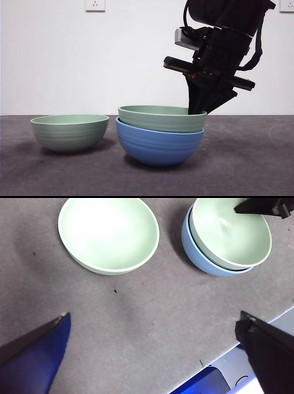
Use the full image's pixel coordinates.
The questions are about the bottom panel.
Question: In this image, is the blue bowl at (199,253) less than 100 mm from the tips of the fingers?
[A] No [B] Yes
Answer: A

